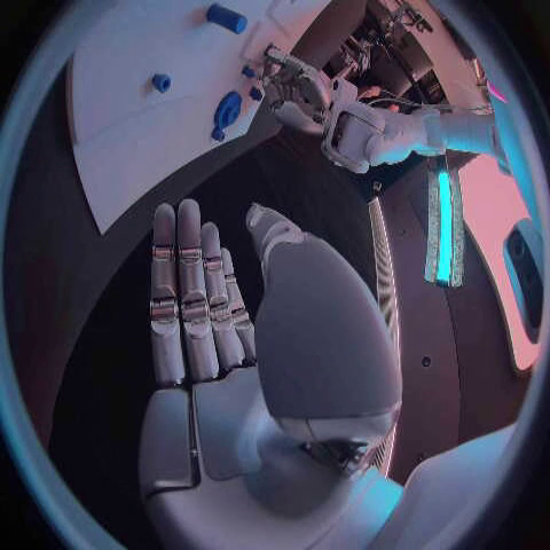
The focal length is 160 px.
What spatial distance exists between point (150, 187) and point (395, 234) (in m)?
2.273

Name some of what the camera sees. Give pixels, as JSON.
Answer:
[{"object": "board", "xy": [127, 127]}]

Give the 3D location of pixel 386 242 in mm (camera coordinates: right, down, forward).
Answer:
(1503, -339, 1663)

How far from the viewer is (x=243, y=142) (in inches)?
16.35

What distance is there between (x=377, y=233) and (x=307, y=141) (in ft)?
4.442

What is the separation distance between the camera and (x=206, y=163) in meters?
0.314

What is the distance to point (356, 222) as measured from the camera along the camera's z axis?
1663 millimetres

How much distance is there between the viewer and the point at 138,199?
170 millimetres

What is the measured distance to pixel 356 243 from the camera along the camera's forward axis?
4.975 feet

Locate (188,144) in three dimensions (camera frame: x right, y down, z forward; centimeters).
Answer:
(-13.2, -16.8, 19.6)

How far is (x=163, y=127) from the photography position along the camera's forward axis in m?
0.126

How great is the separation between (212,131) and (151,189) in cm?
13.7

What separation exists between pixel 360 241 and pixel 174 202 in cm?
179.5

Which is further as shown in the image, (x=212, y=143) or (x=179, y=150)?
(x=212, y=143)

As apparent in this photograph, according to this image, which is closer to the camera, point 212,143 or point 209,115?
point 209,115

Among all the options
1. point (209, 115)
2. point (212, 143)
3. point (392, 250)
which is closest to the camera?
point (209, 115)

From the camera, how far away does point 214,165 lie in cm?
36.0

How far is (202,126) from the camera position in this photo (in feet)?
0.631
